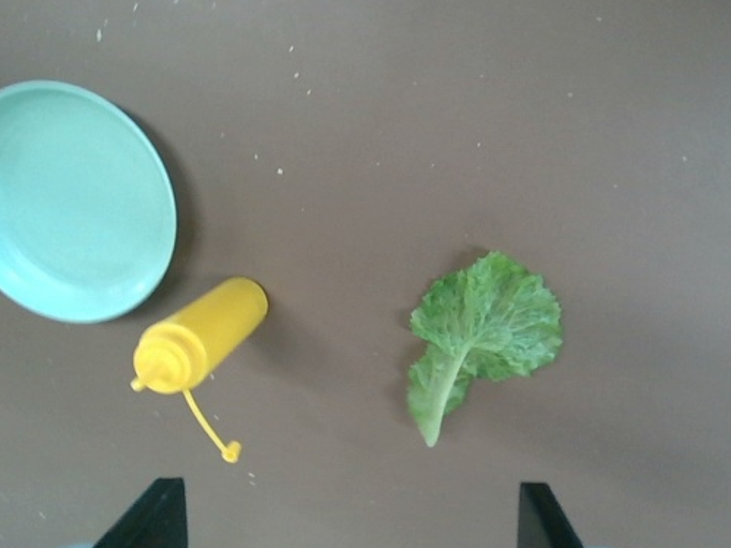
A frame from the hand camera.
Q: Is the target, the lettuce leaf at pixel x=487, y=318, left or right of where the fingers are?
A: right
Q: How deep is the yellow squeeze bottle at pixel x=177, y=352 relative to the fingertips, in the gripper's pointing direction in cm? Just the number.
A: 19.4
Q: My fingers vs the yellow squeeze bottle at pixel x=177, y=352: how far apart, left to right in cm?
A: 12.4 to the left
Q: How far does the TCP still need to travel forward to reach the level of the lettuce leaf at pixel x=487, y=318 in cm? Just the number.
A: 30.5
